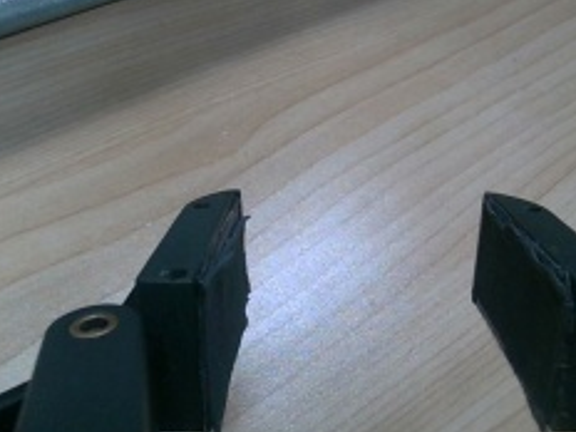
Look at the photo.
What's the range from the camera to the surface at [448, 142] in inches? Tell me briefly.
The camera is 7.2 inches from the surface at [448, 142].
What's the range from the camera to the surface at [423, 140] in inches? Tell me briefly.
The camera is 7.2 inches from the surface at [423, 140].
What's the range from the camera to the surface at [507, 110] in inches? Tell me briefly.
The camera is 7.7 inches from the surface at [507, 110].
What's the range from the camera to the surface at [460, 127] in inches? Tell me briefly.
The camera is 7.4 inches from the surface at [460, 127].
